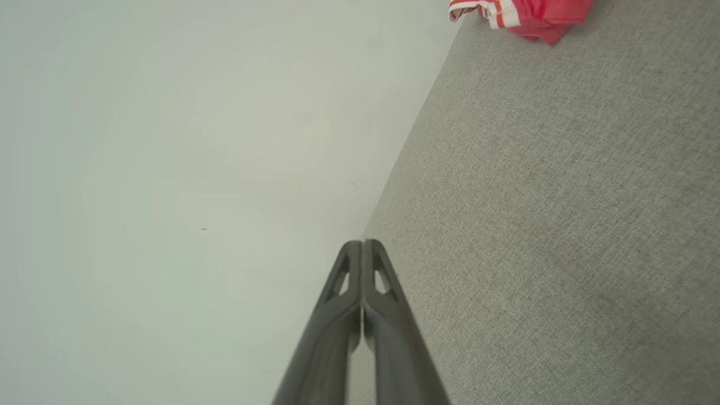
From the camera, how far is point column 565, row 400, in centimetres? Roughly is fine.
Looks like 16 cm.

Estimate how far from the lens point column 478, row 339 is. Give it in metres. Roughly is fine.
0.22 m or so.

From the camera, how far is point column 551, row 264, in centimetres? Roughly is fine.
Estimated at 18 cm.

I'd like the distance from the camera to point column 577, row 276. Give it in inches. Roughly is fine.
Point column 577, row 276 sits about 7 in away.

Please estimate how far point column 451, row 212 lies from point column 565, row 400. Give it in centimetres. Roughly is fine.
About 16 cm.

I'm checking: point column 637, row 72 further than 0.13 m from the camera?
Yep.

